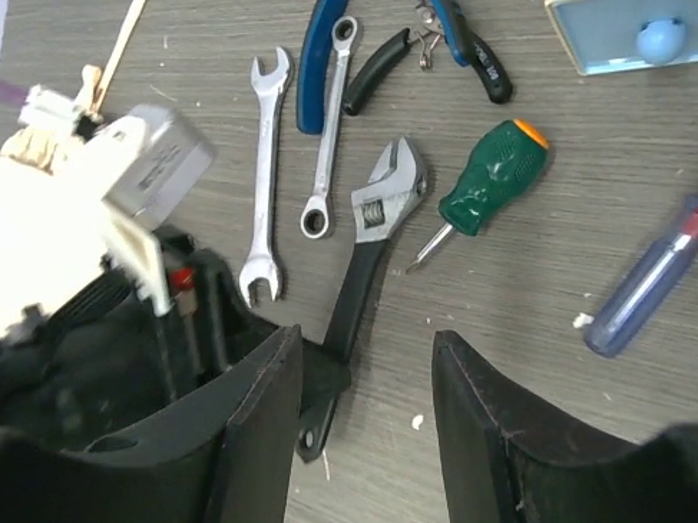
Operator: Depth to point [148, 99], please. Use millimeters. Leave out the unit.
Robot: 452
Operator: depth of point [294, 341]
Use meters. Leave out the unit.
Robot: 0.136
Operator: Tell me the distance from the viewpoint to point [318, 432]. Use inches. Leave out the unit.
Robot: 12.6
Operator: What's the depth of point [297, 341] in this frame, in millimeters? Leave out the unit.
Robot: 138
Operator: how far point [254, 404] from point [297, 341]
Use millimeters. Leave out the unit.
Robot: 45
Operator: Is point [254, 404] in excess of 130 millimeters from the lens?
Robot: no
